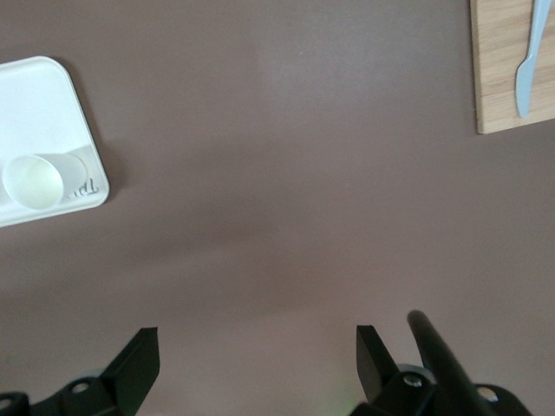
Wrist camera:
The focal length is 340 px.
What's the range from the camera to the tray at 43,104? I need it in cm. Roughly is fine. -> 48 centimeters
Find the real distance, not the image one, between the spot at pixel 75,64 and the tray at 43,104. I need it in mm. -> 76 millimeters
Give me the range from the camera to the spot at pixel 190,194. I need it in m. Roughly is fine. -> 0.53 meters
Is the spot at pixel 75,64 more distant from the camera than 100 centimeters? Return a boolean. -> false
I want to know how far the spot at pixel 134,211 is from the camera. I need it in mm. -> 535 millimeters
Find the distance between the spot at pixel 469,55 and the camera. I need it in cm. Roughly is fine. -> 48 centimeters
